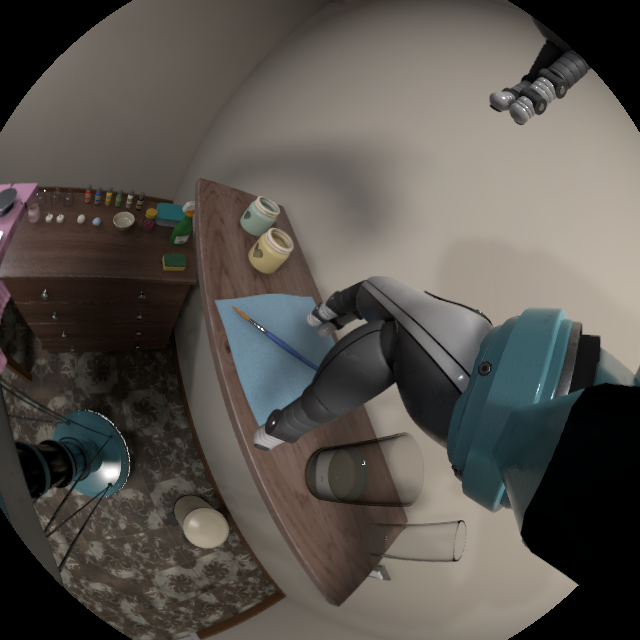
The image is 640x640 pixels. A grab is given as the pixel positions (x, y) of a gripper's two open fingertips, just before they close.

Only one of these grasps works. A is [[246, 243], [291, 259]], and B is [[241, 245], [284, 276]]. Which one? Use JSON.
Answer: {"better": "A", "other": "slips"}

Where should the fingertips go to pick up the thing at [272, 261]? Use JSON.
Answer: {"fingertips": [[253, 235], [288, 265]]}

